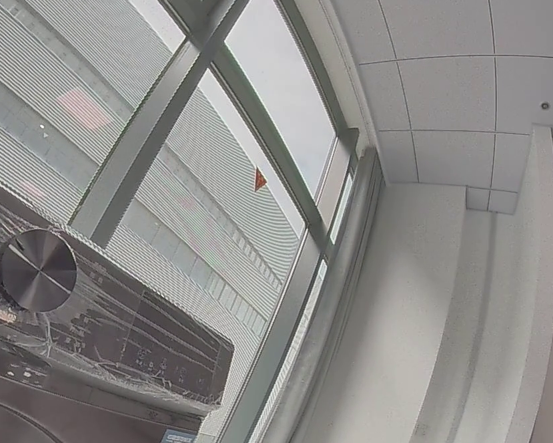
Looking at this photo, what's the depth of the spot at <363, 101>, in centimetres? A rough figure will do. 258 centimetres
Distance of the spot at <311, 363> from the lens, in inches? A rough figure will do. 85 inches
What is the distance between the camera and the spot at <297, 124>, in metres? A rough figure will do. 2.24 metres
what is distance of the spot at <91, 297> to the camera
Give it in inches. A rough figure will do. 9 inches
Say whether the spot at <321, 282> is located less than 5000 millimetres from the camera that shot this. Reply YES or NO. YES
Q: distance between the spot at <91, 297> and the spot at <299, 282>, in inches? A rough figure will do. 84 inches
